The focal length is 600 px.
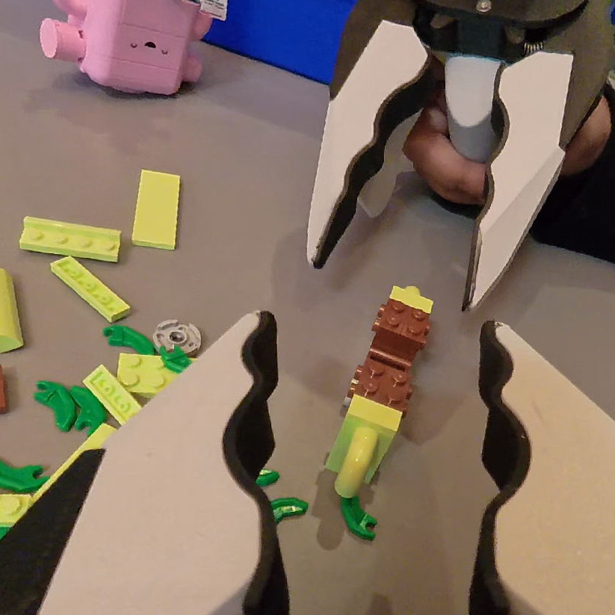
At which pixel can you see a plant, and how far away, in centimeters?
(131,13), 29.9 centimeters

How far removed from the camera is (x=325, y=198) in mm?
220

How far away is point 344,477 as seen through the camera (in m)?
0.173

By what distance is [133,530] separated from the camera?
3.14 inches

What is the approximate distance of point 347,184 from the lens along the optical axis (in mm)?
218

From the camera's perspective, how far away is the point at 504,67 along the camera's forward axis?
0.800 ft

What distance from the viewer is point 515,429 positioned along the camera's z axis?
94 mm

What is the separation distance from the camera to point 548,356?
0.851 ft
